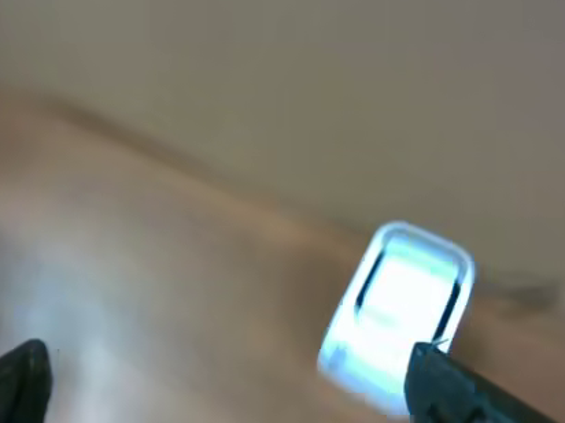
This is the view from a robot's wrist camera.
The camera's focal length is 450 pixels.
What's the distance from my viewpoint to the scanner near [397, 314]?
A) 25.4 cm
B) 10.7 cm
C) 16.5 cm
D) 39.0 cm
D
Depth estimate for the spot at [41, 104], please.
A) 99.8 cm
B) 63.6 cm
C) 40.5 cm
B
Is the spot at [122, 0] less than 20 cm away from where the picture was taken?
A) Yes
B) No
B
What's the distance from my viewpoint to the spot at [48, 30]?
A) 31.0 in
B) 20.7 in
B
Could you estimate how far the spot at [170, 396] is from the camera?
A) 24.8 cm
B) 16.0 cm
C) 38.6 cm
C
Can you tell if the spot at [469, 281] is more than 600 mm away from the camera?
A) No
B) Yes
A
